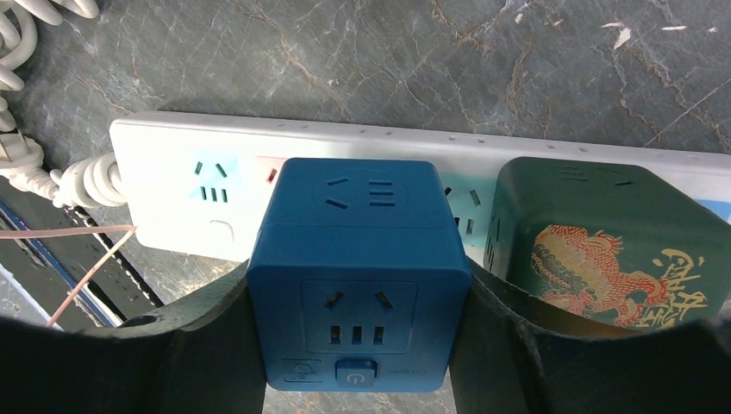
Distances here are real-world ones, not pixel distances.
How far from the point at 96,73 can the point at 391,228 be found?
0.220 m

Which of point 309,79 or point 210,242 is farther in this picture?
point 210,242

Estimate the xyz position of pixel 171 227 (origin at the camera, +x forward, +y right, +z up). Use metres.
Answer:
(0.214, -0.110, -0.011)

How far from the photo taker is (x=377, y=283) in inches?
3.83

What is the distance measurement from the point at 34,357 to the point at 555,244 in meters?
0.109

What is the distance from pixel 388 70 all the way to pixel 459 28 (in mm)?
37

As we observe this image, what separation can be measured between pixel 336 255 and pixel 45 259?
1.045 ft

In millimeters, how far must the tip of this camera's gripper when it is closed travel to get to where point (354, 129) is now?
62

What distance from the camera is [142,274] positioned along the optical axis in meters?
0.282

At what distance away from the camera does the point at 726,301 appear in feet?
0.331

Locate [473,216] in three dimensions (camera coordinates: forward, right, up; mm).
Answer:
(167, 49, -4)

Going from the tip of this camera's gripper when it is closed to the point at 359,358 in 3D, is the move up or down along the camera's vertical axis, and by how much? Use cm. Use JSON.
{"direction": "down", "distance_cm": 2.8}

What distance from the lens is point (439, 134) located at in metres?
0.173

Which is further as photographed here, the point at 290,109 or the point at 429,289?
the point at 290,109

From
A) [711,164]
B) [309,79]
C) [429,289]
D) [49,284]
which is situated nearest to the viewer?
[429,289]

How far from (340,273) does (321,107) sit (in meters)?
0.122

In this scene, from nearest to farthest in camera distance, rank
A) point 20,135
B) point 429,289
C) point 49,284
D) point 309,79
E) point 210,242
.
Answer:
point 429,289
point 309,79
point 210,242
point 20,135
point 49,284

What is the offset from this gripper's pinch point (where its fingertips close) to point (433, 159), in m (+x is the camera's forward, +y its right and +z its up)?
(0.013, 0.032, 0.038)

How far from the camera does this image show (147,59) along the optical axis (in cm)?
20.8

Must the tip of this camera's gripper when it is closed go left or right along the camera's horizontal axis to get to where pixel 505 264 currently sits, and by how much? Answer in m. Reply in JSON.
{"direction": "right", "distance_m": 0.046}

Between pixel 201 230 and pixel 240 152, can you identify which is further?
pixel 201 230

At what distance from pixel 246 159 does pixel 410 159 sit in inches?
3.18

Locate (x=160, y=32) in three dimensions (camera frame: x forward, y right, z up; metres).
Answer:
(0.200, -0.110, 0.095)

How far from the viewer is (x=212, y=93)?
0.680 feet

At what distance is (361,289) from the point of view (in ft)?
0.323

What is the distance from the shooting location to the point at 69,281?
301 mm

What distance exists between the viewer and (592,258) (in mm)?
102
